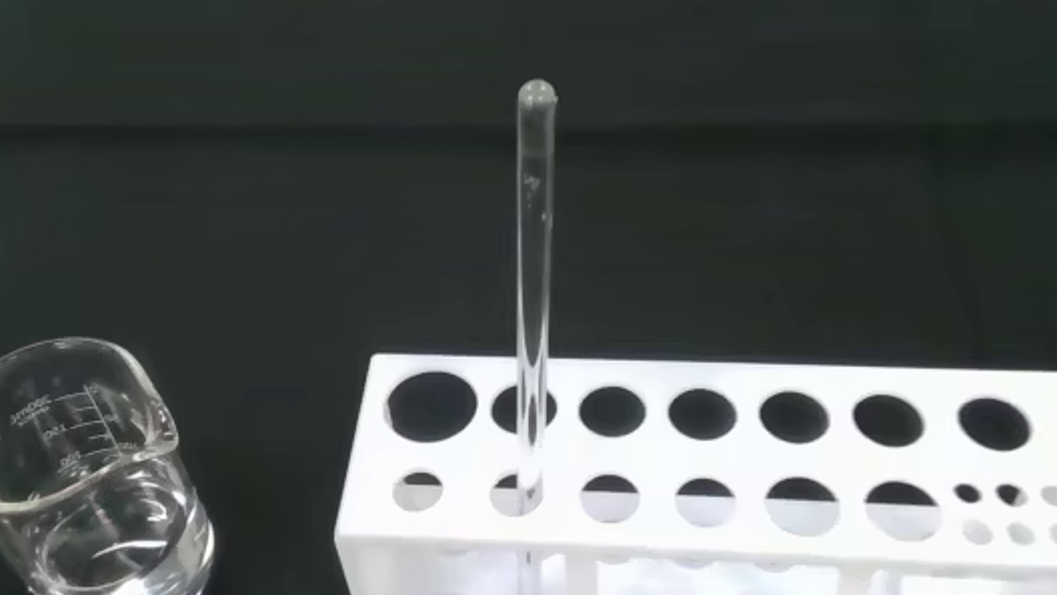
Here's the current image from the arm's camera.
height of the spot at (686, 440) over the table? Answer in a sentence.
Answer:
Its height is 0.088 m.
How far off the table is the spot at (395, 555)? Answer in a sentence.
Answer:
Its height is 0.077 m.
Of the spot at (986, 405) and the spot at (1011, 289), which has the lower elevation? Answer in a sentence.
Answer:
It's the spot at (1011, 289).
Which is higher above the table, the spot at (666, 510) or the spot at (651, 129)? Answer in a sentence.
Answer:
It's the spot at (666, 510).
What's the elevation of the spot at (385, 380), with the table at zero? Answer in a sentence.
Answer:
Its height is 0.087 m.
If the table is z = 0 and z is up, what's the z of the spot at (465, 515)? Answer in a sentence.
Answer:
It's 0.088 m up.
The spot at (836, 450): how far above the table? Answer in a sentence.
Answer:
Its height is 0.088 m.
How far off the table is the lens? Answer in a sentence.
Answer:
The camera is at 0.407 m.
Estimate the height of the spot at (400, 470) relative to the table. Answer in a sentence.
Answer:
Its height is 0.087 m.
